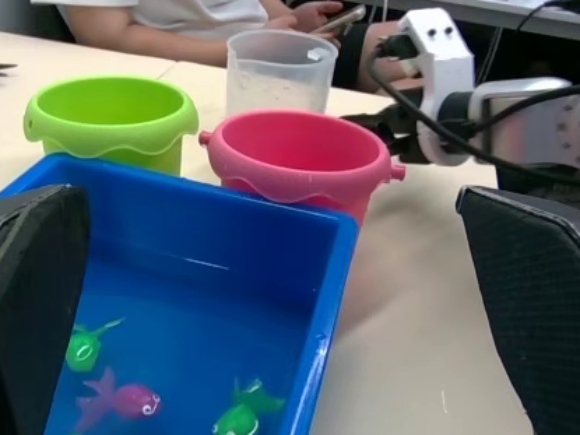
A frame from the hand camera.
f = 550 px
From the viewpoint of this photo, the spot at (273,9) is 1.029 metres away.
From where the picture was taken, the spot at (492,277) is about 0.092 metres away.
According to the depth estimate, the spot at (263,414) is 0.257 metres from the camera.
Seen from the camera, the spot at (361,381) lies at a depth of 0.304 metres.
